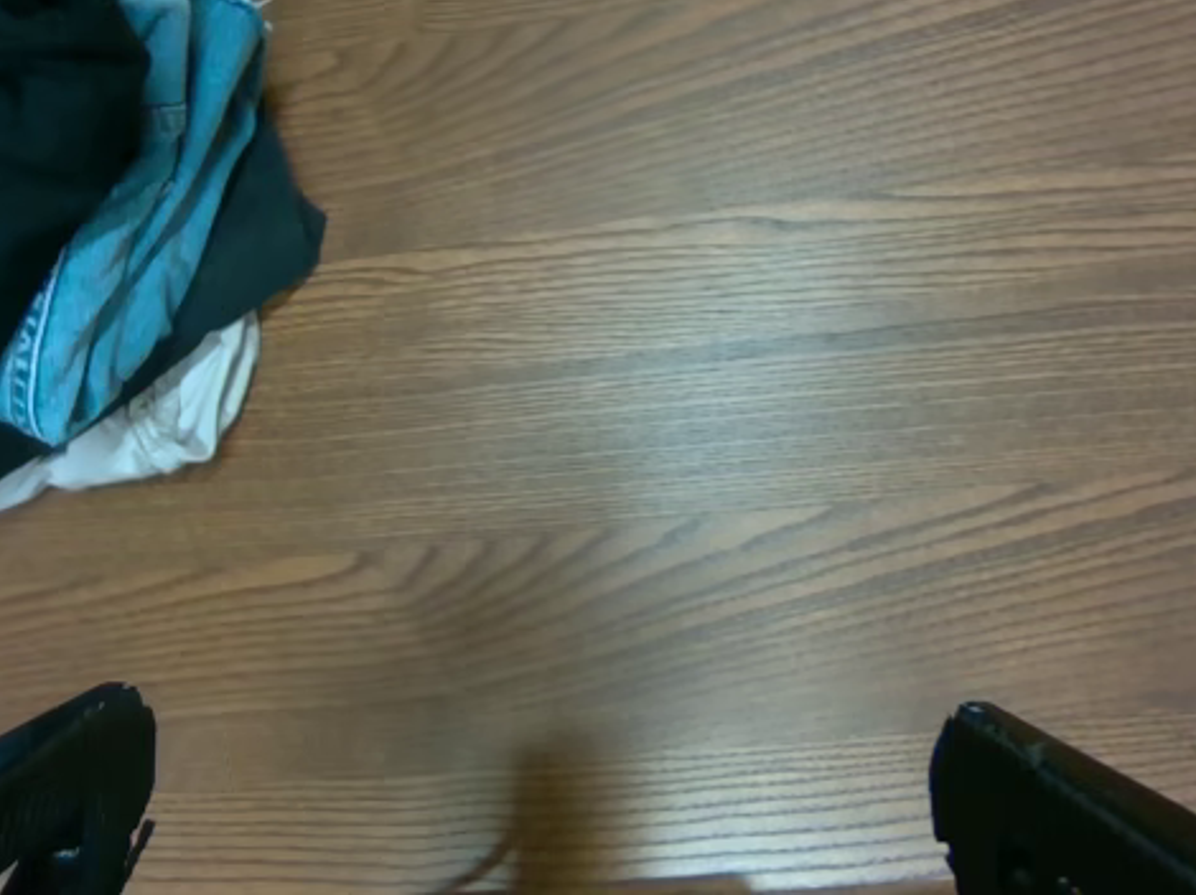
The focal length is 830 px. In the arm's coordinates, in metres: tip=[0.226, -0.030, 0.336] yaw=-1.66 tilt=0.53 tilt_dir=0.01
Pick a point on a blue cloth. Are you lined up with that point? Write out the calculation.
Blue cloth: at (92, 331)
Going straight down, the gripper lands at: (584, 549)
Offset right in the picture: about -0.214 m
Offset up in the picture: about 0.097 m
Picture right, in the arm's axes = (cos(yaw), sin(yaw)) = (cos(-1.66), sin(-1.66)) = (-0.089, -0.996)
Picture up, in the arm's axes = (-sin(yaw), cos(yaw)) = (0.996, -0.089)
Move = offset right * picture right + offset up * picture up = -0.214 * (-0.089, -0.996) + 0.097 * (0.996, -0.089) = (0.116, 0.205) m
Goal = tip + move = (0.226, -0.030) + (0.116, 0.205) = (0.342, 0.175) m
Distance to move = sqrt(0.116^2 + 0.205^2) = 0.236 m
Lined up (within 0.02 m)? 0.236 >= 0.02, so no
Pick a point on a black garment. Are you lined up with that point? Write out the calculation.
Black garment: at (47, 118)
Going straight down, the gripper lands at: (584, 549)
Offset right in the picture: about -0.191 m
Offset up in the picture: about 0.161 m
Picture right, in the arm's axes = (cos(yaw), sin(yaw)) = (cos(-1.66), sin(-1.66)) = (-0.089, -0.996)
Picture up, in the arm's axes = (-sin(yaw), cos(yaw)) = (0.996, -0.089)
Move = offset right * picture right + offset up * picture up = -0.191 * (-0.089, -0.996) + 0.161 * (0.996, -0.089) = (0.177, 0.176) m
Goal = tip + move = (0.226, -0.030) + (0.177, 0.176) = (0.403, 0.146) m
Distance to move = sqrt(0.177^2 + 0.176^2) = 0.250 m
Lined up (within 0.02 m)? 0.250 >= 0.02, so no
